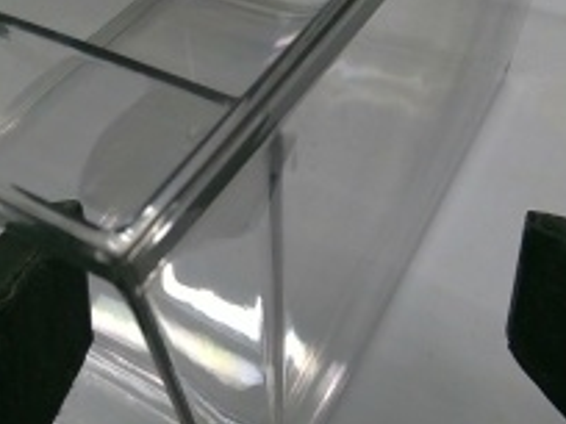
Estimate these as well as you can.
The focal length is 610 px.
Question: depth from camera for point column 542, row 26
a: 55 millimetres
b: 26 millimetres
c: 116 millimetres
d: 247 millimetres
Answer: d

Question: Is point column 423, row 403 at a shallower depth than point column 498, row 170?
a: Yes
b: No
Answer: a

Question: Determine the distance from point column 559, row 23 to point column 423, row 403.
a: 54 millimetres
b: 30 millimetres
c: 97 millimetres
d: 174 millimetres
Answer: d

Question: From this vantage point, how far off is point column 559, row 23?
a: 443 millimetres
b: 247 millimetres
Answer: b

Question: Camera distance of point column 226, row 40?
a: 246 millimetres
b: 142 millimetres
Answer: a

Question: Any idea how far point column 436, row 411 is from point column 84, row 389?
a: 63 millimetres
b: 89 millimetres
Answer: b

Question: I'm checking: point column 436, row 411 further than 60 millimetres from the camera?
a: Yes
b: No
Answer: a

